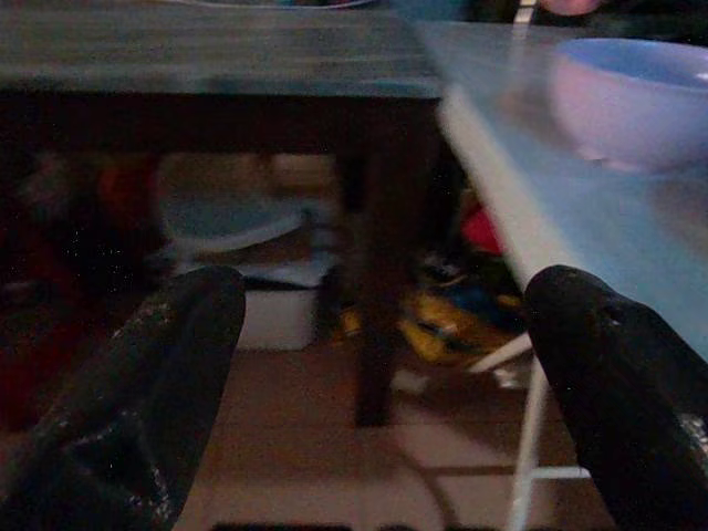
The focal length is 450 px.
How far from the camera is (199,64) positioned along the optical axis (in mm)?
450

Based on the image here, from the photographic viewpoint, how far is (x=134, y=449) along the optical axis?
58 mm

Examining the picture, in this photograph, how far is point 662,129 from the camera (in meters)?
0.284

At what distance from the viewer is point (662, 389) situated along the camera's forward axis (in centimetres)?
6.0

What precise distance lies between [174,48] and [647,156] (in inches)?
18.38

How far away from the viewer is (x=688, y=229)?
0.847 feet

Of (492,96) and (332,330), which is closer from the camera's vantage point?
(492,96)

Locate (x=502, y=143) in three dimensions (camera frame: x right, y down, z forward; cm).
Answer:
(11.1, -9.3, 34.4)

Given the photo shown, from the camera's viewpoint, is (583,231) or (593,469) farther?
(583,231)

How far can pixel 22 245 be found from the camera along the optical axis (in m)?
0.822

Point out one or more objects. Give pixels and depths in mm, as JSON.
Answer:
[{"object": "bowl", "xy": [636, 100], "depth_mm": 277}]

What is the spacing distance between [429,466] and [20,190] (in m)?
0.940

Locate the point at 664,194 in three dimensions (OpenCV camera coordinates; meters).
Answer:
(0.197, -0.046, 0.288)

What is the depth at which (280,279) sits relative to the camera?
87.1cm

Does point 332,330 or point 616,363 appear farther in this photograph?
point 332,330

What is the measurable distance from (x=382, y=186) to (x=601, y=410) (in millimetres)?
477

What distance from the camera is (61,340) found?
87.3cm

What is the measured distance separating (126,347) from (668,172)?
0.357 meters
